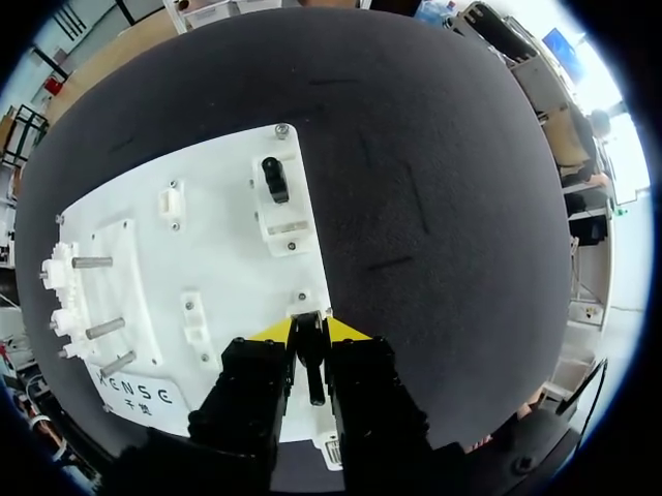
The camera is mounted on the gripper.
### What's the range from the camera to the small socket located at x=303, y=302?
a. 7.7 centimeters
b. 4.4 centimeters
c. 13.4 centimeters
c

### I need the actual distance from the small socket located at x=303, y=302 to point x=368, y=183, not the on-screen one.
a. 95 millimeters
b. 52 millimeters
a

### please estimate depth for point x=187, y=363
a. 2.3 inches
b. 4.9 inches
b

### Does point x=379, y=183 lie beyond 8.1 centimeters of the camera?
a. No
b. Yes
b

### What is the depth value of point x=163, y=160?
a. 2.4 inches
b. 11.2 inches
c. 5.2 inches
c

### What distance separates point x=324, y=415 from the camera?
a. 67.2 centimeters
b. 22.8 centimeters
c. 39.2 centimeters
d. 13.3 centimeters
d

